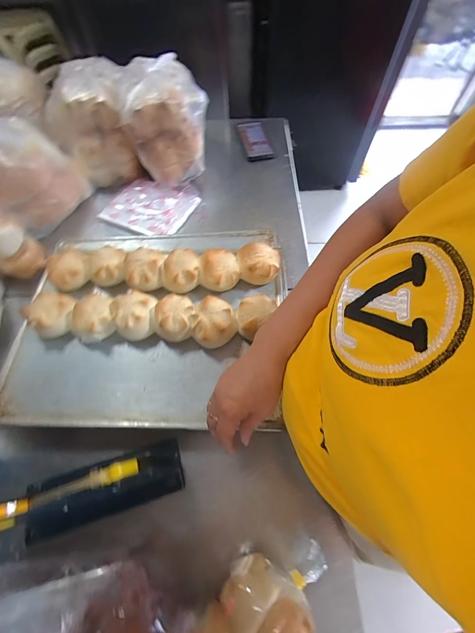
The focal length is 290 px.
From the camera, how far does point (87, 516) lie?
1.278 ft

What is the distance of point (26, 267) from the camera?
1.806ft

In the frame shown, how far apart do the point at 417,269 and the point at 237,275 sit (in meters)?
0.34

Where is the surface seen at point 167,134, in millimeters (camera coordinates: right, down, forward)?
(-153, -399, 625)

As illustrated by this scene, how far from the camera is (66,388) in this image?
0.46 metres

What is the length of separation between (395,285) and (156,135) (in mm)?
637

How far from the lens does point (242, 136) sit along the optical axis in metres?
0.79

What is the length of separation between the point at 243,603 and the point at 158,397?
26.0 cm

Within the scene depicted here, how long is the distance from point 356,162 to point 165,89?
1304 mm

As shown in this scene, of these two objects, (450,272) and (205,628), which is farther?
(205,628)

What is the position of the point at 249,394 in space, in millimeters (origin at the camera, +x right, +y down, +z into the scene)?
(14, 85, 311)

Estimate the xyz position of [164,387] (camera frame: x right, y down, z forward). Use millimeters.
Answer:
(-115, 112, 448)

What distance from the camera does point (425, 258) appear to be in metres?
0.18

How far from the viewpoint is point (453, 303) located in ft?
0.53

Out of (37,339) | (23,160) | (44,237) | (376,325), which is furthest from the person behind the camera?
(44,237)

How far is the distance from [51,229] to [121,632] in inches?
27.09

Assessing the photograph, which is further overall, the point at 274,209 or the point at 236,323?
the point at 274,209

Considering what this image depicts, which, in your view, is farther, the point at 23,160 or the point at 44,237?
the point at 44,237

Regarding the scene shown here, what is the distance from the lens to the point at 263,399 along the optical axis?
315mm

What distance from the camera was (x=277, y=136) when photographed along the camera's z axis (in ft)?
2.58

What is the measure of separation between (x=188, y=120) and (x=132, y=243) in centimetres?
29.7

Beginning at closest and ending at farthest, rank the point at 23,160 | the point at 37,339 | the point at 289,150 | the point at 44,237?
1. the point at 37,339
2. the point at 23,160
3. the point at 44,237
4. the point at 289,150

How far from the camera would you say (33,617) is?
1.137 feet
